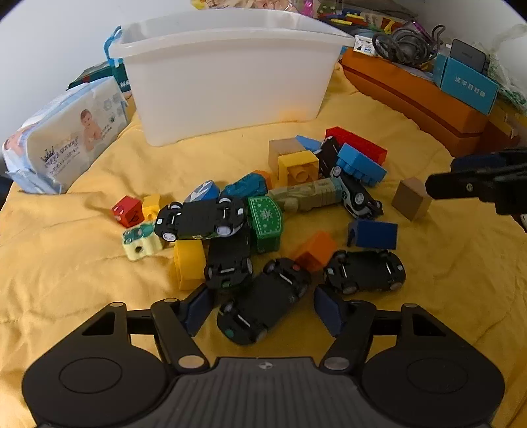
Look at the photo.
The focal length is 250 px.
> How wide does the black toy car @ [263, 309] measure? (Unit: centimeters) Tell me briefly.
Maybe 2.9 cm.
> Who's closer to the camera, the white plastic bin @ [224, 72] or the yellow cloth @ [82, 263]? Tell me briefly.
the yellow cloth
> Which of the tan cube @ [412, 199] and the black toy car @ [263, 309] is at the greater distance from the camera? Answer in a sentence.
The tan cube is the farther one.
